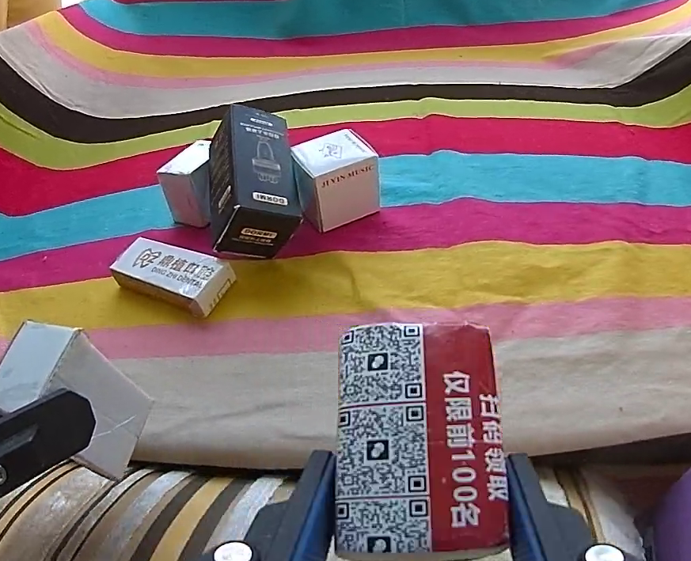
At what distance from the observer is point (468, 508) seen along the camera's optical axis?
0.285 ft

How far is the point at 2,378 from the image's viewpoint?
0.129 metres

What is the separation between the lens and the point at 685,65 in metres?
0.359

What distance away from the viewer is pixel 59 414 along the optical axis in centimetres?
11.3

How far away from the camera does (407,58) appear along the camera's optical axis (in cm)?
51.0

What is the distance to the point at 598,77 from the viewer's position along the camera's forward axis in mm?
436

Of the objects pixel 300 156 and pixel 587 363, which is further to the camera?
pixel 300 156

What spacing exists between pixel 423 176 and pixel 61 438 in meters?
0.266

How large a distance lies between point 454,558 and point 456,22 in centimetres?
60.8

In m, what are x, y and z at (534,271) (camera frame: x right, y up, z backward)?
(0.097, 0.006, -0.240)

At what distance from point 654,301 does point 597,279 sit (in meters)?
0.033

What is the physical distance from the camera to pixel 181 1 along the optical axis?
0.572 m

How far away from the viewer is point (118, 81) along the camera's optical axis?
511 millimetres

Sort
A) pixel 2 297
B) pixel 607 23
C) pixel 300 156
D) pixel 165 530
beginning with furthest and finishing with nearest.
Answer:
pixel 607 23
pixel 2 297
pixel 300 156
pixel 165 530

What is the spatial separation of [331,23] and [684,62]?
0.414 m

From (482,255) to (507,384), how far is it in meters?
0.079

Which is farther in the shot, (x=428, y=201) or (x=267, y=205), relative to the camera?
(x=428, y=201)

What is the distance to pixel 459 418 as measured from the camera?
0.323 feet

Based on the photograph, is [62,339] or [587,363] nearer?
[62,339]

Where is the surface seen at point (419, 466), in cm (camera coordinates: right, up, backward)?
(1.5, -3.8, -9.4)

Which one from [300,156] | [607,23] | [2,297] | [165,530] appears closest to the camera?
[165,530]

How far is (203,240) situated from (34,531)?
0.647 feet

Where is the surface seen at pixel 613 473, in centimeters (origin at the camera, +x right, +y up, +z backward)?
(11.5, -8.2, -17.6)
